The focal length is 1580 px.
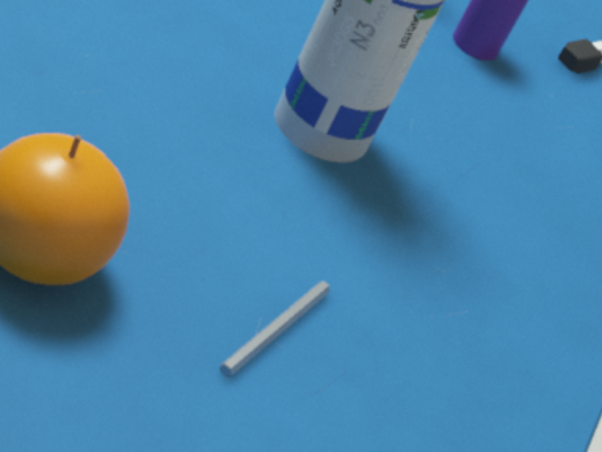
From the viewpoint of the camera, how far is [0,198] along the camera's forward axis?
617 millimetres

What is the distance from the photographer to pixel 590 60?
950 millimetres

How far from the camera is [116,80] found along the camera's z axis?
776 mm

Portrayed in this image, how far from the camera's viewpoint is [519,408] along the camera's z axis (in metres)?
0.706

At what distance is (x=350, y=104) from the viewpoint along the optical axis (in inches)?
30.32

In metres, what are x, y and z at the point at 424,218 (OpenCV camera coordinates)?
(0.061, -0.003, 0.786)

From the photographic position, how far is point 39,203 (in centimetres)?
61.2

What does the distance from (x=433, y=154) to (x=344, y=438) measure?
0.227 metres

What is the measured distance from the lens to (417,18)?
74.3 cm

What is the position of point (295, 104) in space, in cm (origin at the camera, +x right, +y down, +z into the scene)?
(-0.3, -6.0, 78.4)

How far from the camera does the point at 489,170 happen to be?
84.1 centimetres

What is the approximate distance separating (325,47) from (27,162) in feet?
0.638

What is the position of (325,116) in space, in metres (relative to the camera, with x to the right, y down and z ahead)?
(0.012, -0.053, 0.776)

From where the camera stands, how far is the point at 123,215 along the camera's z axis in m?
0.635
